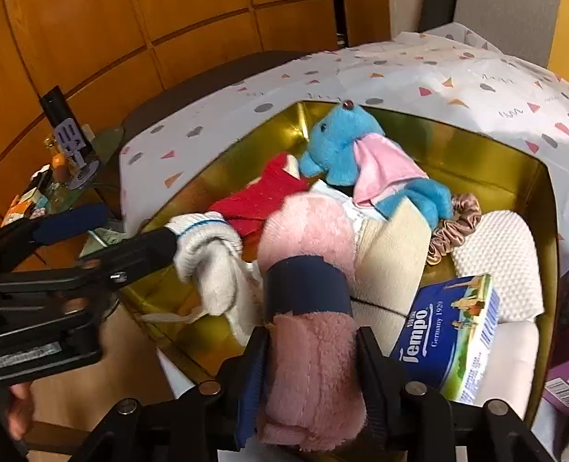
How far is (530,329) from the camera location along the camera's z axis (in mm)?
94

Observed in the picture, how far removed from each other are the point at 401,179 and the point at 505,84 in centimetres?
40.5

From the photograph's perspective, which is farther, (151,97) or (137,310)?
(151,97)

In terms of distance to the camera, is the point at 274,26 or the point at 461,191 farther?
the point at 274,26

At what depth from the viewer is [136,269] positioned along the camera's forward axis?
10.7 cm

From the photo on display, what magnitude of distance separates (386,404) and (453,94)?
44.7 centimetres

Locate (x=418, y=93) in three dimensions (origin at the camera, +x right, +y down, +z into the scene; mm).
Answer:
(204, -224, 375)

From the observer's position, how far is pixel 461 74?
0.38 metres

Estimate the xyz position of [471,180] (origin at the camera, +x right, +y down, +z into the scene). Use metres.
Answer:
(0.184, -0.056, 0.236)

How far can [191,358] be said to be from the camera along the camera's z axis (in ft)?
0.58

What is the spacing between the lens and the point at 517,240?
14.7 centimetres

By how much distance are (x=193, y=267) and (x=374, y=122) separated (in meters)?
0.19

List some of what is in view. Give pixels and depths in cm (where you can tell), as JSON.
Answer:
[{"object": "white knitted cloth", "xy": [497, 254], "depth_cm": 14.9}, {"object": "dark band", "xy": [306, 289]}, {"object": "Tempo tissue pack", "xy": [451, 332], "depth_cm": 11.3}, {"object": "scrunchie", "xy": [454, 231], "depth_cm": 16.8}]

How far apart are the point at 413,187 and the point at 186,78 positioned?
3.021 feet

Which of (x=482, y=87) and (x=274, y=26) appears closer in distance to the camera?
(x=482, y=87)

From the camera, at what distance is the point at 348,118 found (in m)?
0.21

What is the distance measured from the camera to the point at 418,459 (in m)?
0.04

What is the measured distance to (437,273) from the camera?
6.68 inches
